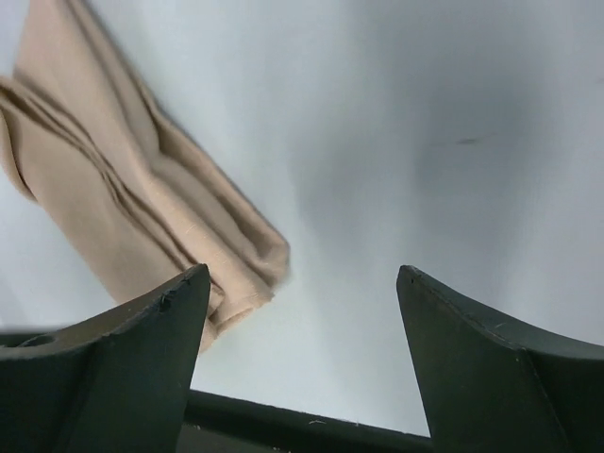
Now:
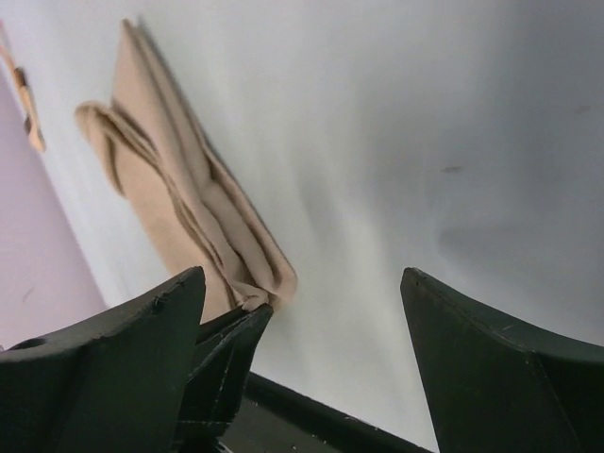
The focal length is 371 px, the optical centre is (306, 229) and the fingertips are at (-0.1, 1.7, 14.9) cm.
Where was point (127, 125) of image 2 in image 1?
[37, 99]
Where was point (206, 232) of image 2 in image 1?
[161, 218]
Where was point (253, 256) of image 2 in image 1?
[227, 230]
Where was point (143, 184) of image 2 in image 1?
[62, 174]
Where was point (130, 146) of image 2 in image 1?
[42, 124]
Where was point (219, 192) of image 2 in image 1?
[173, 164]
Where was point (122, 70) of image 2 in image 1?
[33, 28]
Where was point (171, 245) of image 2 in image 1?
[106, 247]
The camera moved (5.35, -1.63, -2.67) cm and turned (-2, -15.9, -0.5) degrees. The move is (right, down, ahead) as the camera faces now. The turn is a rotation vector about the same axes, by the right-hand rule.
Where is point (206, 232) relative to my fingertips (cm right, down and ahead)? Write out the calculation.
In image 1: (161, 218)
Lens distortion: small
Without the rotation = (161, 218) rotated by (2, 15.9, 0.5) degrees = (271, 205)
Disparity in x = 271 - 206 = 65 px
Pixels from centre = 271 - 306 = -35 px
Depth = (focal length * move right - pixels from centre * move ahead) / disparity = (371 * 5.35 - (-35) * (-2.67)) / 65 = (1984.85 - 93.45) / 65 = 1891.4 / 65 = 29.1 cm
Right of the camera = (x - centre x) * depth / focal length = (206 - 306) * 29.1 / 371 = -7.8 cm
Down from the camera = (y - centre y) * depth / focal length = (232 - 229) * 29.1 / 371 = 0.2 cm
Offset = (right, down, depth) - fingertips = (-7.8, 0.2, 29.1) - (-0.1, 1.7, 14.9) = (-7.7, -1.5, 14.2) cm
Between the fingers? no
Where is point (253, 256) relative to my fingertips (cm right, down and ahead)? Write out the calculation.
In image 1: (227, 230)
Lens distortion: small
Without the rotation = (227, 230) rotated by (2, 15.9, 0.5) degrees = (331, 217)
Disparity in x = 331 - 253 = 78 px
Pixels from centre = 331 - 306 = 25 px
Depth = (focal length * move right - pixels from centre * move ahead) / disparity = (371 * 5.35 - 25 * (-2.67)) / 78 = (1984.85 - (-66.75)) / 78 = 2051.6 / 78 = 26.3 cm
Right of the camera = (x - centre x) * depth / focal length = (253 - 306) * 26.3 / 371 = -3.8 cm
Down from the camera = (y - centre y) * depth / focal length = (256 - 229) * 26.3 / 371 = 1.9 cm
Offset = (right, down, depth) - fingertips = (-3.8, 1.9, 26.3) - (-0.1, 1.7, 14.9) = (-3.7, 0.2, 11.4) cm
Between the fingers? no
